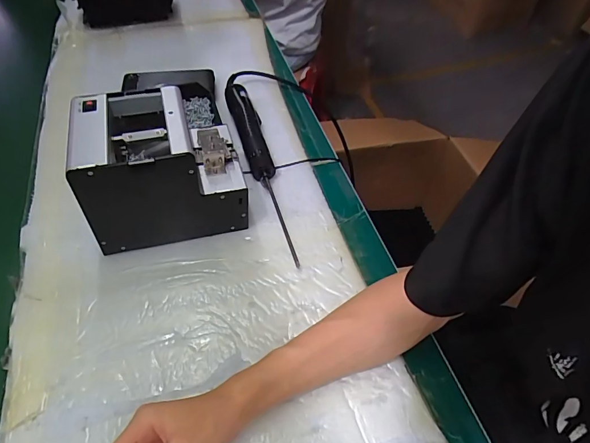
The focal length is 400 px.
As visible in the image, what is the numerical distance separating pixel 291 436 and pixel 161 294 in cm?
20.2

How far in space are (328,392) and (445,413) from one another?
11.2 cm

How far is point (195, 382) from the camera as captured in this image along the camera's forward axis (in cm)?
38.9

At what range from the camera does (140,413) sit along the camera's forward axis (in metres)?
0.314

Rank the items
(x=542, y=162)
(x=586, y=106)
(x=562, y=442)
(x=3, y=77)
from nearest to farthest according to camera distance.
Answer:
(x=586, y=106) → (x=542, y=162) → (x=562, y=442) → (x=3, y=77)

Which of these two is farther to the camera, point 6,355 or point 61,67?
point 61,67

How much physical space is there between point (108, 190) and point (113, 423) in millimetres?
223

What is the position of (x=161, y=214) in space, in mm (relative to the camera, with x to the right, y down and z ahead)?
(-153, -8, 448)

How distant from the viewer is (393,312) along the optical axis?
1.279 ft

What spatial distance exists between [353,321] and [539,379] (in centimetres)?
15.5

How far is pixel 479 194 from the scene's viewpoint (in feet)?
1.125

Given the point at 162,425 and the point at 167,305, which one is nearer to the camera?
the point at 162,425

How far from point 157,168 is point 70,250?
182 millimetres

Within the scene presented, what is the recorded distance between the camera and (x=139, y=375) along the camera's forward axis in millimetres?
388

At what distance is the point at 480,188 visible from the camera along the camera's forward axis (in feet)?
1.122

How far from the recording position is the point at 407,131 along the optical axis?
123.4cm

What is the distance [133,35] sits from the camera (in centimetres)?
80.4

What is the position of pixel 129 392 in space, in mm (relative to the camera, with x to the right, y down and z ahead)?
(-160, 165, 378)

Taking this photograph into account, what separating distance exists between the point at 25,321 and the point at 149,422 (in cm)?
20.9

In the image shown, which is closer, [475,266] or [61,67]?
[475,266]

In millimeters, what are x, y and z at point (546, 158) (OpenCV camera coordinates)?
(165, -42, 280)

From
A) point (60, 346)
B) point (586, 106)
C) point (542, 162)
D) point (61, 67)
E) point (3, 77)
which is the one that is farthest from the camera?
point (3, 77)

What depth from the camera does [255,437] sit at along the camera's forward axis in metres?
0.363
